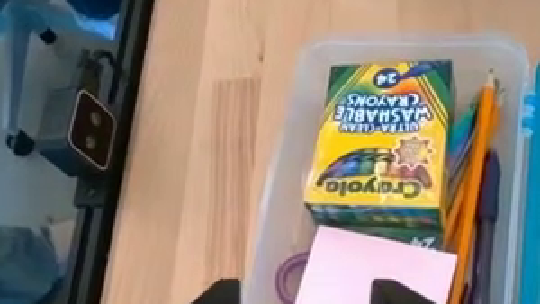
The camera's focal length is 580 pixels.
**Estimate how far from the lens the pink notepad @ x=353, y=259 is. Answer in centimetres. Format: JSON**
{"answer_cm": 31.6}

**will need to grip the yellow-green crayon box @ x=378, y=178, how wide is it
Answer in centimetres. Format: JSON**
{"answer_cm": 6.9}

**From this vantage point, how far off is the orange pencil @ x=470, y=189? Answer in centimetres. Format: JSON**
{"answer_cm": 31.7}

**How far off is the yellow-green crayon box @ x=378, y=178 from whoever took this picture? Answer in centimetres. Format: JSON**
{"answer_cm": 30.9}

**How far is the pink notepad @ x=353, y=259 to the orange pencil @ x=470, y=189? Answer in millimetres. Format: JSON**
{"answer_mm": 75}

